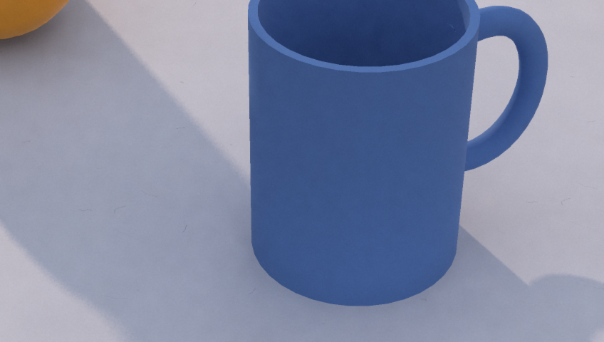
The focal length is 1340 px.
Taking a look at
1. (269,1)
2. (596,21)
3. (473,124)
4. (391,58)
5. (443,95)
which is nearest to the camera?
(443,95)

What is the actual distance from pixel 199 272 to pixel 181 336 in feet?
0.103

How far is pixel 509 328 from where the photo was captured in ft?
1.405

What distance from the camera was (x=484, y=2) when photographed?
60.0 centimetres

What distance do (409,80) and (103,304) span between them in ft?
0.420

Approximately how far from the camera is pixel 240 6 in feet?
1.951

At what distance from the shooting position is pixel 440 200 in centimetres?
42.3

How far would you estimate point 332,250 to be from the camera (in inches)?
16.66

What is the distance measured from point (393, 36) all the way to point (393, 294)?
0.286 ft

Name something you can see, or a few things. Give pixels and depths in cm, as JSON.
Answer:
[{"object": "mug", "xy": [372, 137], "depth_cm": 39.6}]

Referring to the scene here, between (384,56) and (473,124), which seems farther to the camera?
(473,124)

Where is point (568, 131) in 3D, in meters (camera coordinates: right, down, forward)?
(0.103, -0.015, 0.518)

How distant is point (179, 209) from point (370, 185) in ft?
0.313

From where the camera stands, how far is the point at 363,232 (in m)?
0.418

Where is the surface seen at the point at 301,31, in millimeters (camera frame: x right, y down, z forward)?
(0, -47, 447)

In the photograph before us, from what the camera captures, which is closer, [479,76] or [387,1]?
[387,1]

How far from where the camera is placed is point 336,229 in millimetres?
418

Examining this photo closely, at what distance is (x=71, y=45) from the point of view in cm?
56.6
